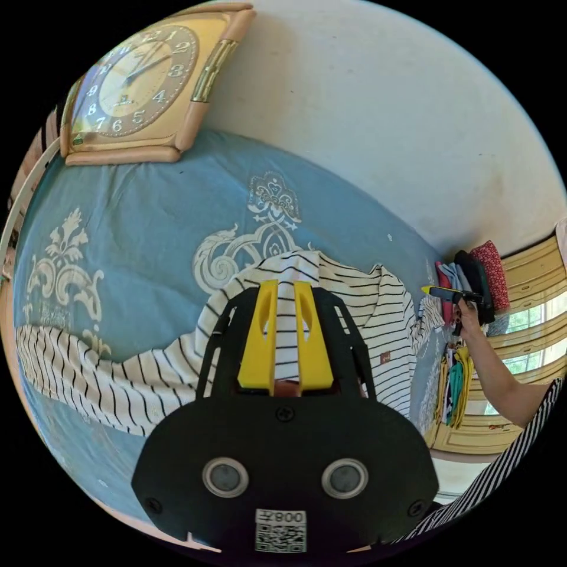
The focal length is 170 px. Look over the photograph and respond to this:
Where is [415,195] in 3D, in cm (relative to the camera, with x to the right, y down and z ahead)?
(55.4, -39.9, 51.7)

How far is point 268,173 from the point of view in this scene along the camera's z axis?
356 mm

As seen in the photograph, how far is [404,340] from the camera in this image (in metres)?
0.445

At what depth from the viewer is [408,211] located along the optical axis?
621 millimetres

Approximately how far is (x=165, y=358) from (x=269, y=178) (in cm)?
42.6

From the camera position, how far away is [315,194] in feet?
1.346

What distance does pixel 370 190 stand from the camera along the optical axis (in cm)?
54.5

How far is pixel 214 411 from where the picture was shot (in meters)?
0.046

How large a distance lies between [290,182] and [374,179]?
363 mm

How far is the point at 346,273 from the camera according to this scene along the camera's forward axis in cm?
38.4

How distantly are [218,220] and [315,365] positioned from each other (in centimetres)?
30.3

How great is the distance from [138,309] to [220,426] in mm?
262

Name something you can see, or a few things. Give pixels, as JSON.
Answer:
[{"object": "framed clock", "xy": [136, 82]}]

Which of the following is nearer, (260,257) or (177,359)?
(177,359)

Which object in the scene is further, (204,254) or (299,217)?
(299,217)

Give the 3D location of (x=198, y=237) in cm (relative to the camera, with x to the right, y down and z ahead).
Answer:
(-15.6, -8.9, 26.1)

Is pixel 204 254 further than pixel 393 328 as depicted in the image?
No

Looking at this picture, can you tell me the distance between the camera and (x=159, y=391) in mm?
170
